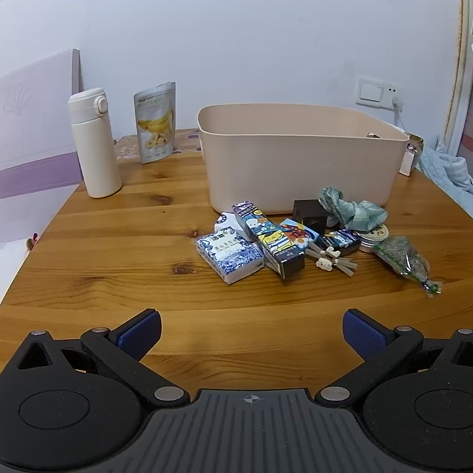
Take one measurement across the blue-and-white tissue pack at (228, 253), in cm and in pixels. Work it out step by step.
Actual size ≈ 4.7 cm
Edge pixels: (213, 268), (245, 239)
Size in the image = √((245 - 213)² + (268 - 239)²) = 43 px
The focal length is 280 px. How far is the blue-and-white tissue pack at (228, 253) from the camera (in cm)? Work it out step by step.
Depth = focal length · actual size / size in the image = 280 · 4.7 / 43 = 30.6 cm
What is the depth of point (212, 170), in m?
0.328
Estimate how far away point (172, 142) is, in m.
0.572
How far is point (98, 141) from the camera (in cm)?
36.7
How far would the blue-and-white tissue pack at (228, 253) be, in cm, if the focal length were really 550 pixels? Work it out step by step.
Depth = focal length · actual size / size in the image = 550 · 4.7 / 43 = 60.1 cm
